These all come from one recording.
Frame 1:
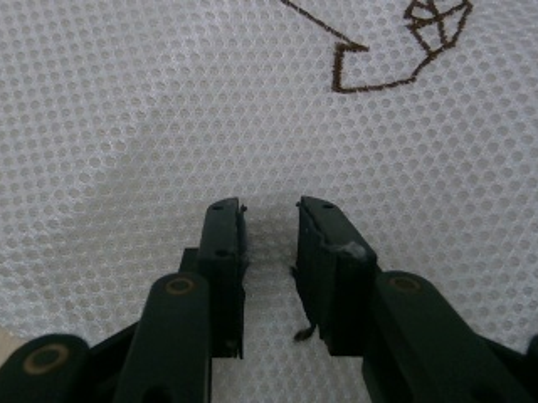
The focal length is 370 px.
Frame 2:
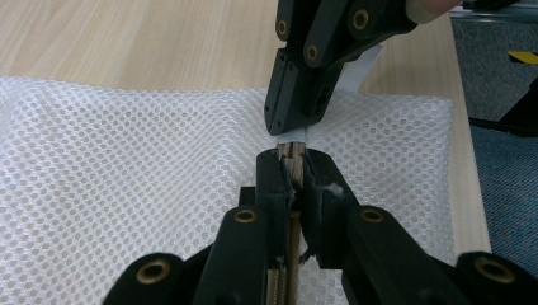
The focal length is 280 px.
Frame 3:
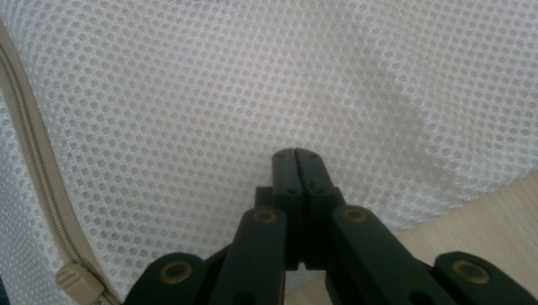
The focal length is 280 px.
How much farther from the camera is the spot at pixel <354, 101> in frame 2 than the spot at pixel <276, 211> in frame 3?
60 mm.
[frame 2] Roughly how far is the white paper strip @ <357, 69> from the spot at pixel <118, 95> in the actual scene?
About 129 mm.
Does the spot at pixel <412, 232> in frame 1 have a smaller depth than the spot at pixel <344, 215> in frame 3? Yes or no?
No.
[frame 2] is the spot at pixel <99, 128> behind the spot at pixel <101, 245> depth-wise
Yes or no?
Yes.
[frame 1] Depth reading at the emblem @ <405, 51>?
About 138 mm.
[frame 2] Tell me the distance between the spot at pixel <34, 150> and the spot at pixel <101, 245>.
About 63 mm.
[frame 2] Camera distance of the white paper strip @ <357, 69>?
About 137 mm.
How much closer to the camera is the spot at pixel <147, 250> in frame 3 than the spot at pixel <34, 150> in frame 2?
23 mm.
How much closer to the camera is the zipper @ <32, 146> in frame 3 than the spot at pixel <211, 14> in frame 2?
53 mm.
